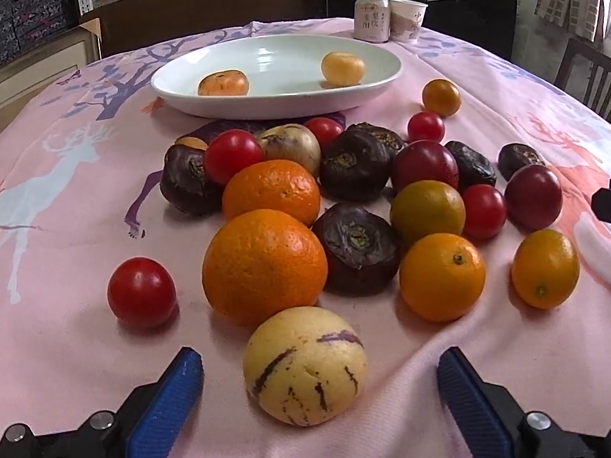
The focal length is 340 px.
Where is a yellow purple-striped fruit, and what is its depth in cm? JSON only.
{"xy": [304, 366], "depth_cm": 9.3}
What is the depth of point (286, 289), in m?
0.11
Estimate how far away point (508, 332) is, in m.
0.13
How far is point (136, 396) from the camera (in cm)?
7.9
